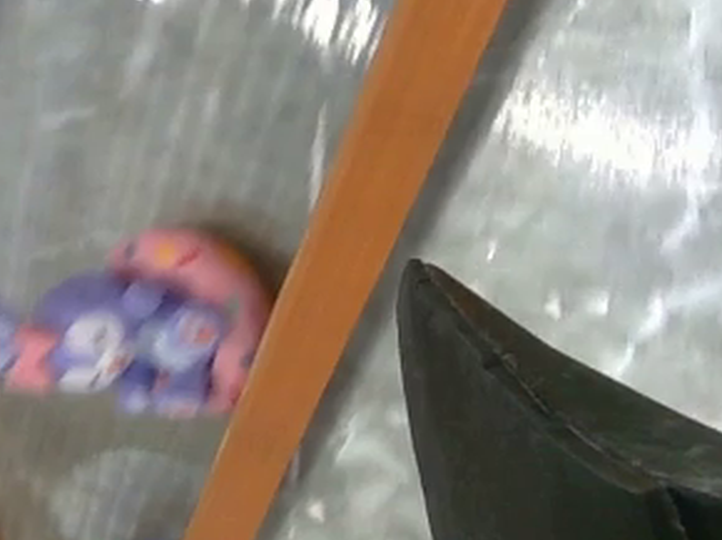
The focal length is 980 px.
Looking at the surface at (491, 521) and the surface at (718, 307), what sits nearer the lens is the surface at (491, 521).
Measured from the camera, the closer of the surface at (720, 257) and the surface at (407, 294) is the surface at (407, 294).
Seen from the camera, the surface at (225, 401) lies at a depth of 29.3 cm.
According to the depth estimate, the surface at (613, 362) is 24.4 cm from the camera.
